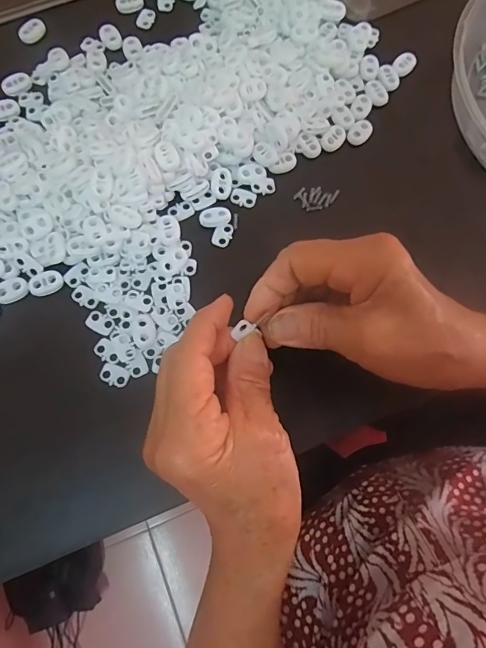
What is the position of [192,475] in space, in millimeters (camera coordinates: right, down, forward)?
(-21, 64, 180)

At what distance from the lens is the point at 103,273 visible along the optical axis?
296 millimetres

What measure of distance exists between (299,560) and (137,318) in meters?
0.236

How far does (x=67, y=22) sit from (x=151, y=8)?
0.069 meters

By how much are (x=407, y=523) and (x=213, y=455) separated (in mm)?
190

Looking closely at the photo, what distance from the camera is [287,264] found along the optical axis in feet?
0.711

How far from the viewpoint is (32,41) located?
347 mm

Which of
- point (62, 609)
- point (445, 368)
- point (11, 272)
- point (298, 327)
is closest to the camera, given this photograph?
point (445, 368)

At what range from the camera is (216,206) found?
0.317m

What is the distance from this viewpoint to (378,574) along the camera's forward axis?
296 mm

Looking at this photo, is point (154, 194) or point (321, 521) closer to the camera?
point (154, 194)

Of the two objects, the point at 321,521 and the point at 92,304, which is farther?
the point at 321,521

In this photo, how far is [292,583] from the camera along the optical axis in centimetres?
34.0

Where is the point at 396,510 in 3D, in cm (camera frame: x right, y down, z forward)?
(11.7, 14.3, 32.9)

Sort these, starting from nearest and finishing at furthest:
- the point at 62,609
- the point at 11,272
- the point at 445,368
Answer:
1. the point at 445,368
2. the point at 11,272
3. the point at 62,609

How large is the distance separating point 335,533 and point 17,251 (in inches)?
12.31

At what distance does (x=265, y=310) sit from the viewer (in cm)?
23.2

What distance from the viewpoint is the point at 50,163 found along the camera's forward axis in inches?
11.77

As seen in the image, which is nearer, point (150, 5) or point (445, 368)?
point (445, 368)

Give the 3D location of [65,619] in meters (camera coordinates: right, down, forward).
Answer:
(-0.357, 0.596, 0.866)

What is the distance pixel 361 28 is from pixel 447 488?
0.373 metres

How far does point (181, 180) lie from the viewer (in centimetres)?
31.0

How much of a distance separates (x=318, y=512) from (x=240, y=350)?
0.215m
